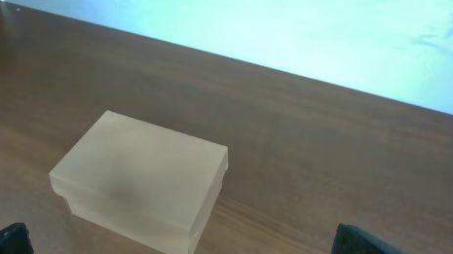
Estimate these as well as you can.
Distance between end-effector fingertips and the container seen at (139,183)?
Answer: 30.5 cm
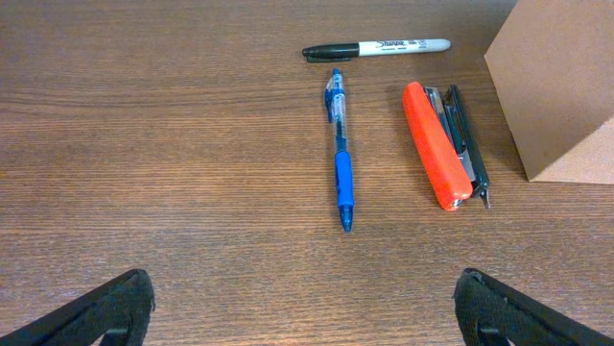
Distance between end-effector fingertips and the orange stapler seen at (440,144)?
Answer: 15.9 cm
